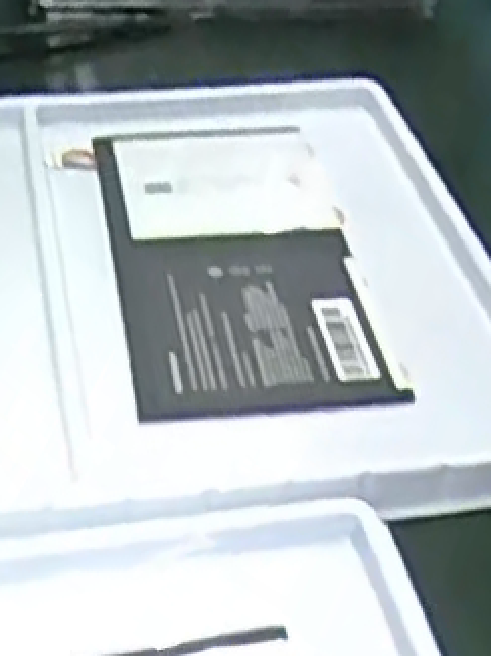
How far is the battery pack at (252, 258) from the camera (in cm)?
45.2
